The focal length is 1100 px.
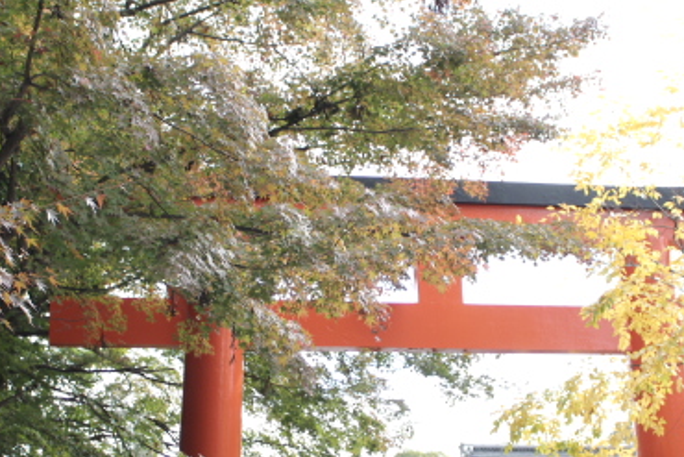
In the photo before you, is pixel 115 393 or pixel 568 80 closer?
pixel 568 80

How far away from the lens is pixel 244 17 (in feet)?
27.8

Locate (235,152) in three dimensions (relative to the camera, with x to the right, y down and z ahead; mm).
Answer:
(-585, -414, 6156)

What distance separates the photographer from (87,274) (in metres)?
7.49

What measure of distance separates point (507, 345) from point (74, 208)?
4873 millimetres

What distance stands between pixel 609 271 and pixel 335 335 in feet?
8.62

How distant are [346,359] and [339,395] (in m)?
1.12

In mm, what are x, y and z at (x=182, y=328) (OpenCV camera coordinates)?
(-1048, 657, 7244)

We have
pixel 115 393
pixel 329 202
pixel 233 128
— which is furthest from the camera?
pixel 115 393

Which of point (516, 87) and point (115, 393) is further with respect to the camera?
point (115, 393)

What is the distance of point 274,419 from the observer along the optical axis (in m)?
11.0

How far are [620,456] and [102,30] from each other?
6.26m

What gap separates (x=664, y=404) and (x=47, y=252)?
5.63 metres

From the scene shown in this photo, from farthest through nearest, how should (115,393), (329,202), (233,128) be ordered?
(115,393) > (329,202) > (233,128)

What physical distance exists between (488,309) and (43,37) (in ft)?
17.6

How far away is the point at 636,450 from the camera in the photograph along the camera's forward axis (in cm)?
999

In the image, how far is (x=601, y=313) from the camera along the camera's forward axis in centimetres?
782

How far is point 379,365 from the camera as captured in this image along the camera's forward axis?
12404mm

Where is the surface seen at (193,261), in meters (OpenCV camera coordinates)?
(-0.80, 0.18, 6.00)

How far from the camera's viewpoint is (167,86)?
608 centimetres

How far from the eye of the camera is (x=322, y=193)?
712 centimetres

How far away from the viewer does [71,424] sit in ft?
27.1
